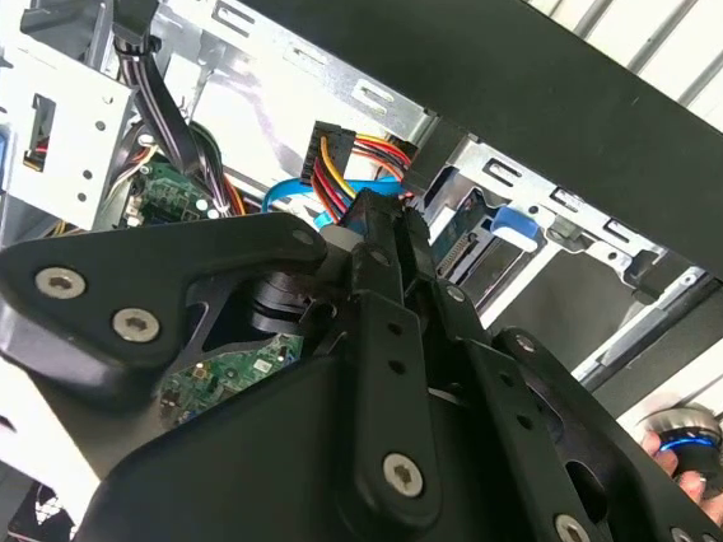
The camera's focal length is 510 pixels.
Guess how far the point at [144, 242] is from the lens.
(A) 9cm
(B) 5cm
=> A
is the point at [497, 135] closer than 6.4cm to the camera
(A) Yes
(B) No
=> B
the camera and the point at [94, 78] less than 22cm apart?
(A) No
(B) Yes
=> B
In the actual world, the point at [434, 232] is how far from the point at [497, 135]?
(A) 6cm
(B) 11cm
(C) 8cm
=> A
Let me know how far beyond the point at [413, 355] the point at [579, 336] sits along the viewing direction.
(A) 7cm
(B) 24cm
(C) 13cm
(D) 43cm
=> C
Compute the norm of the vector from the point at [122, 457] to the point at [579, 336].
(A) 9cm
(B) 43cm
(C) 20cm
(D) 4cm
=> C
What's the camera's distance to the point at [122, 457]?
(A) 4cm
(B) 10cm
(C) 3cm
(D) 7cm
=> D
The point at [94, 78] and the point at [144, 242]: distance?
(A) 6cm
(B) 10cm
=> B
